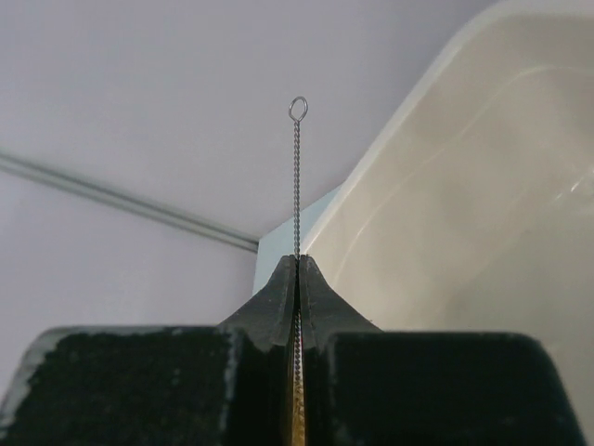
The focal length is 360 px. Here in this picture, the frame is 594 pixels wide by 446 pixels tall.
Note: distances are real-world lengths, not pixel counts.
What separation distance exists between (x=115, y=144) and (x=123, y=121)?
0.062m

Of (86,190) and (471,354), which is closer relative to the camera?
(471,354)

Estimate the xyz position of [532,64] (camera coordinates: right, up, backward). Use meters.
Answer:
(0.146, 0.102, -0.227)

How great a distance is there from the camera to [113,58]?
42.7 cm

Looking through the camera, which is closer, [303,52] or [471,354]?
[471,354]

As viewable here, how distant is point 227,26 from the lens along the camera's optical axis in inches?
15.21

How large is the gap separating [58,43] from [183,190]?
0.298 meters

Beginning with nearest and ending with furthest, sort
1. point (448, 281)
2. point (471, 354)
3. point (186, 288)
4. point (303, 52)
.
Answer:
point (471, 354)
point (448, 281)
point (303, 52)
point (186, 288)

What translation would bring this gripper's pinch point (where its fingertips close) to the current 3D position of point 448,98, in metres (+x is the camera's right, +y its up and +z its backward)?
(0.102, 0.104, -0.097)

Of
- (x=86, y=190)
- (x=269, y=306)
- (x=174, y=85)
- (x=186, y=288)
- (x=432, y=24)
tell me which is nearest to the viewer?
(x=269, y=306)

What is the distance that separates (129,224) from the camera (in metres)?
0.709

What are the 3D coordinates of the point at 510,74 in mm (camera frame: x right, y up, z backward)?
(139, 99, -237)

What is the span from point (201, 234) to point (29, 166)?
0.327 m

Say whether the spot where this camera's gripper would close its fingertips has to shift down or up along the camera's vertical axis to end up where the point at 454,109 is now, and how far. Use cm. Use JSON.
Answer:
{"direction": "up", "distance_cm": 9.8}

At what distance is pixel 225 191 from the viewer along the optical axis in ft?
2.166

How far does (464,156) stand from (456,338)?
0.894 feet

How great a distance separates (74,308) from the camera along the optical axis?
605mm

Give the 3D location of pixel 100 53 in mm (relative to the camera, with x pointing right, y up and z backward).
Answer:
(-236, 202, -423)

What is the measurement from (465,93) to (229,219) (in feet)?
1.866

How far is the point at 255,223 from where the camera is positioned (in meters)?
0.754

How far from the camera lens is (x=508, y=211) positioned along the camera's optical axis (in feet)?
1.032

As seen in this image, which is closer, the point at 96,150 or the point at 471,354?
the point at 471,354

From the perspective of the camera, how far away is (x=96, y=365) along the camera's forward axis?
32 mm

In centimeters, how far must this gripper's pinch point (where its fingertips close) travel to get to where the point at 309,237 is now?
14.2

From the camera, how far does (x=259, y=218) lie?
738mm

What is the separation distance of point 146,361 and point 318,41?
42.3 cm

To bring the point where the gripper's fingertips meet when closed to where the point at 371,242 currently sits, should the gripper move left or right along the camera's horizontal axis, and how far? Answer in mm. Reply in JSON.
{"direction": "right", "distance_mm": 60}
